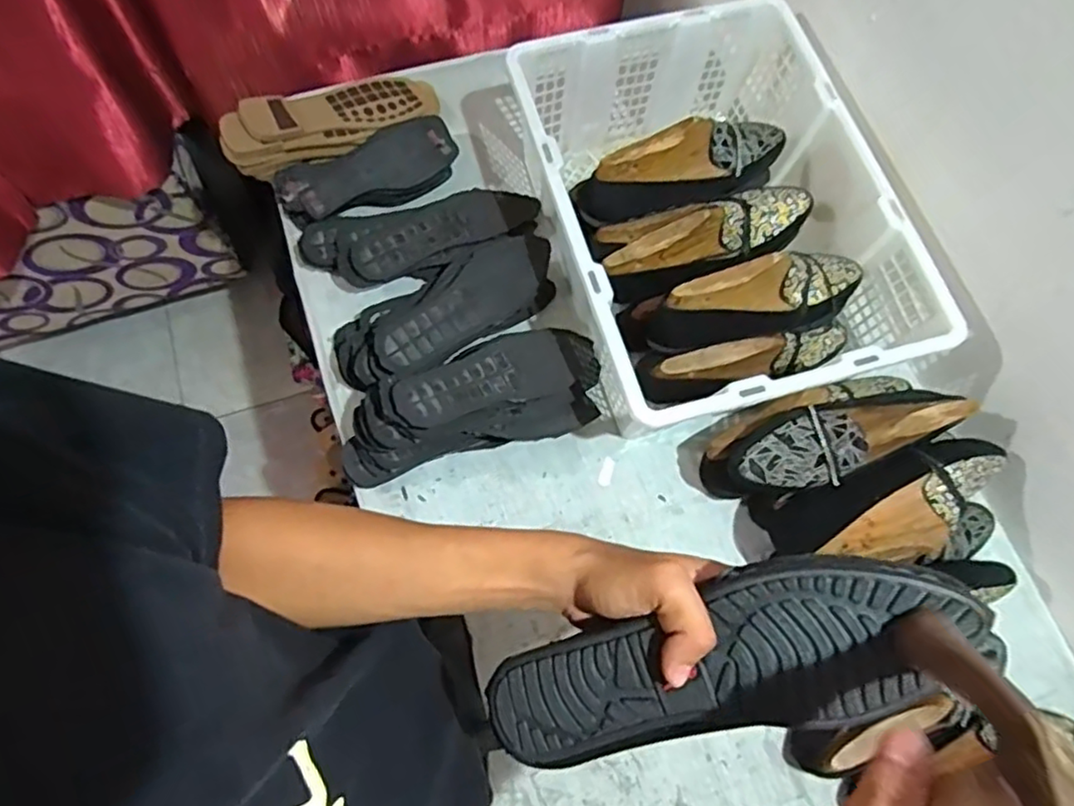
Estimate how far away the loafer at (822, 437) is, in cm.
66.9
